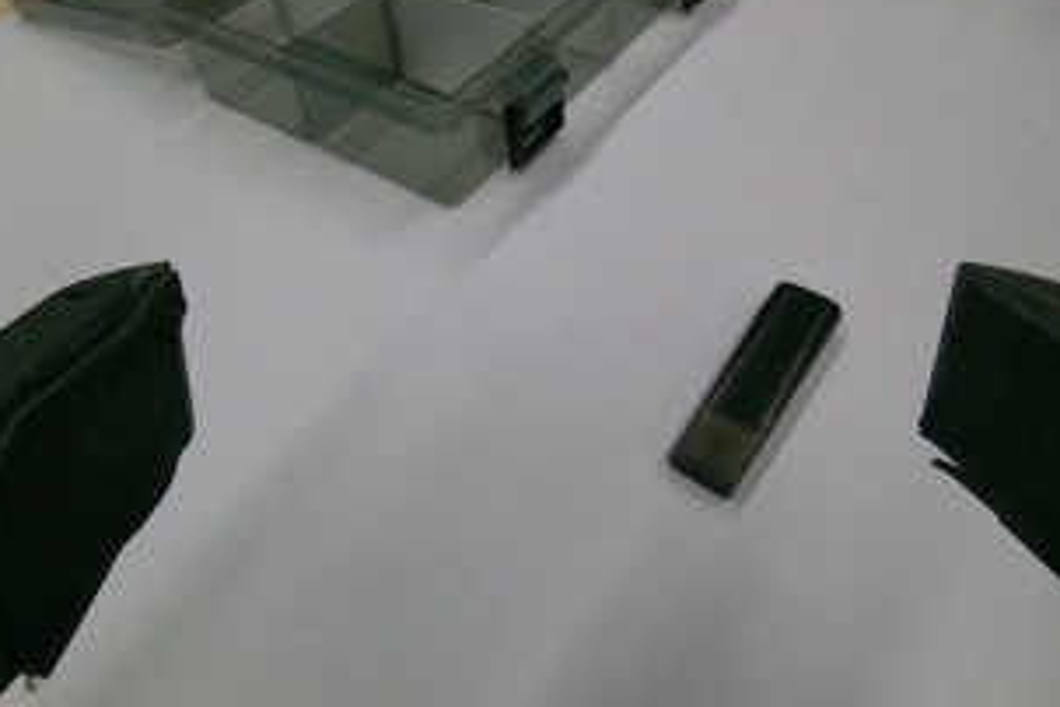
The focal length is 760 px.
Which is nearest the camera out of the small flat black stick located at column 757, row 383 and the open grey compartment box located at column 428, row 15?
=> the small flat black stick
